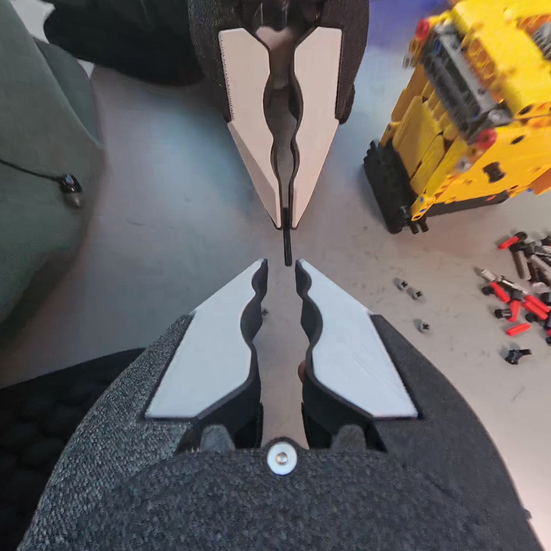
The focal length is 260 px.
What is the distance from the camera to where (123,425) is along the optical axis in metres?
0.061

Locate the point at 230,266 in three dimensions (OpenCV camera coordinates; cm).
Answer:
(-3.3, -0.6, 19.8)

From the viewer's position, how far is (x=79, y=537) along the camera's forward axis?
0.041m

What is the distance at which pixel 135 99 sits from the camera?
10.20 inches

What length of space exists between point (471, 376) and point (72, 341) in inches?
10.53

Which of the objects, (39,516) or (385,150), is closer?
(39,516)

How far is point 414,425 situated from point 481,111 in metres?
0.145

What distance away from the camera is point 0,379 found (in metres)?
0.168

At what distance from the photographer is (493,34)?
129 millimetres

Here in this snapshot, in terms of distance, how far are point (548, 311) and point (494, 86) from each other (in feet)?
0.520

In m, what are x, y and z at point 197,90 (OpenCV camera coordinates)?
(-0.073, -0.175, 0.264)

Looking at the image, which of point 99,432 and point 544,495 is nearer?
point 99,432

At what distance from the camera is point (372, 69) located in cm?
27.9

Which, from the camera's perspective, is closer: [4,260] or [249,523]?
[249,523]

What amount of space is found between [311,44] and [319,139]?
0.044 meters

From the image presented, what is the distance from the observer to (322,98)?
148 millimetres

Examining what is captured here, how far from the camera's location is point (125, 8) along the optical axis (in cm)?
22.7

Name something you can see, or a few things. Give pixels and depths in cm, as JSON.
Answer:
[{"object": "green sleeve", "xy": [22, 144], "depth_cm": 16.9}, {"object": "axle", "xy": [287, 246], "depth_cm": 17.4}, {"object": "yellow brick-built vehicle", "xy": [480, 110], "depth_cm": 12.5}]
